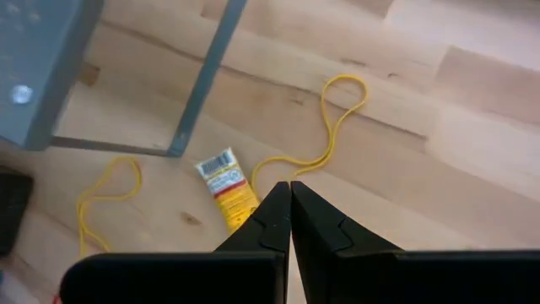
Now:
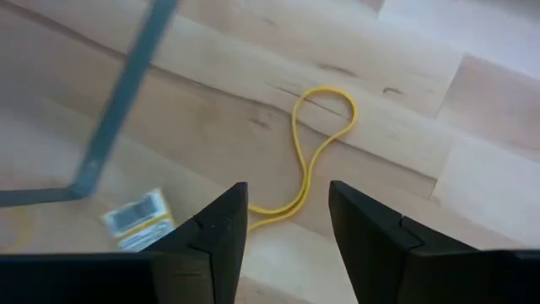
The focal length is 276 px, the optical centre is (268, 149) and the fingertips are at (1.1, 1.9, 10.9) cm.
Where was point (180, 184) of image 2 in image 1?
[244, 145]
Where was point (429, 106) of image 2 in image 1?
[422, 85]
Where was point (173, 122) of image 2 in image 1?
[237, 103]
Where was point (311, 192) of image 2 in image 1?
[335, 149]
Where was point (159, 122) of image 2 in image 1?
[228, 104]
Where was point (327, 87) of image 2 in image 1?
[346, 75]
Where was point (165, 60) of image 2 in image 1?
[229, 61]
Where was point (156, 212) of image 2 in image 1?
[229, 162]
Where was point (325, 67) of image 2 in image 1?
[344, 61]
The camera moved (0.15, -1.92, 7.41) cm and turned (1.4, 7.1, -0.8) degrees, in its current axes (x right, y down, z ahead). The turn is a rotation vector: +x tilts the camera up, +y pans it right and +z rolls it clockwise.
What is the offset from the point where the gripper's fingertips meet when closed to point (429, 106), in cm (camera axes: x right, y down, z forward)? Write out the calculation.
In image 1: (422, 85)
Lens distortion: small
With the camera's turn undone = (422, 85) rotated by (-1.4, -7.1, 0.8) degrees = (380, 97)
Shift in x = 380 - 429 = -49 px
Pixels from centre = 380 - 268 = 112 px
Depth = (focal length * move right - pixels from centre * move ahead) / shift = (276 * 0.15 - 112 * 7.41) / (-49) = (41.4 - 829.92) / (-49) = -788.52 / (-49) = 16.1 cm
Right of the camera = (x - centre x) * depth / focal length = (429 - 268) * 16.1 / 276 = 9.4 cm
Down from the camera = (y - centre y) * depth / focal length = (106 - 149) * 16.1 / 276 = -2.5 cm
From the fingertips = (right, down, depth) - fingertips = (9.4, -2.5, 16.1) - (1.1, 1.9, 10.9) = (8.3, -4.4, 5.2) cm
Between the fingers? no
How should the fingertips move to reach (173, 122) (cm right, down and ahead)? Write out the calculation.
In image 1: (237, 103)
Lens distortion: small
With the camera's turn undone = (237, 103) rotated by (-1.4, -7.1, 0.8) degrees = (203, 108)
Shift in x = 203 - 173 = 30 px
Pixels from centre = 203 - 268 = -65 px
Depth = (focal length * move right - pixels from centre * move ahead) / shift = (276 * 0.15 - (-65) * 7.41) / 30 = (41.4 - (-481.65)) / 30 = 523.05 / 30 = 17.4 cm
Right of the camera = (x - centre x) * depth / focal length = (173 - 268) * 17.4 / 276 = -6.0 cm
Down from the camera = (y - centre y) * depth / focal length = (122 - 149) * 17.4 / 276 = -1.7 cm
From the fingertips = (right, down, depth) - fingertips = (-6.0, -1.7, 17.4) - (1.1, 1.9, 10.9) = (-7.1, -3.6, 6.5) cm
Between the fingers? no
